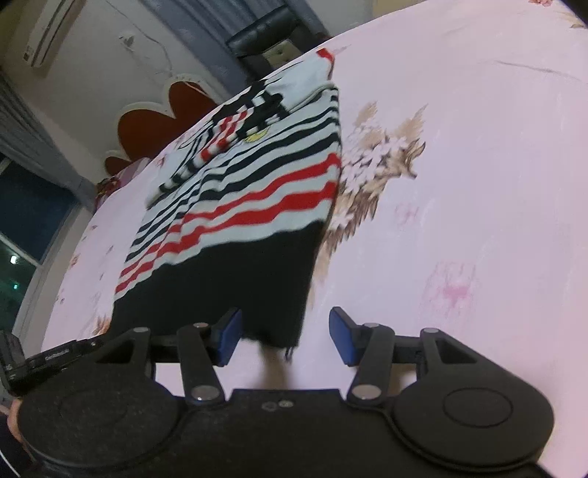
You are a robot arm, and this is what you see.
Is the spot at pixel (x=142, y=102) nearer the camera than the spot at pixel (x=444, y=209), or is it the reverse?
the spot at pixel (x=444, y=209)
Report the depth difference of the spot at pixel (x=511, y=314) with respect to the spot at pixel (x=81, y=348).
-141 millimeters
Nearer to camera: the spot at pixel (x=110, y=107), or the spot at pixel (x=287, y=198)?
the spot at pixel (x=287, y=198)
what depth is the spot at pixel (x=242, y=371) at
175 millimeters
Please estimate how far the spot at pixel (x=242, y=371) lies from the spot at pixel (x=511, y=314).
169 millimeters
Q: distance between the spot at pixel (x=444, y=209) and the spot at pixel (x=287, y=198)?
138 millimeters
